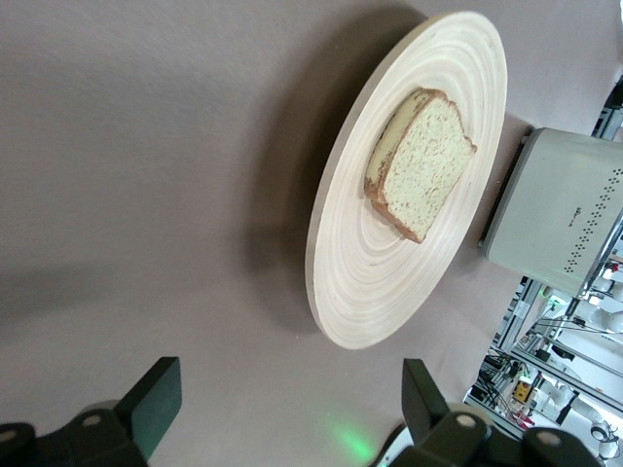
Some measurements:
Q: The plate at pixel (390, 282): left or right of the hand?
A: Right, that's it.
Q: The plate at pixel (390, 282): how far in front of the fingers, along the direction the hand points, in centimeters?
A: Roughly 23.1 cm ahead of the tips.
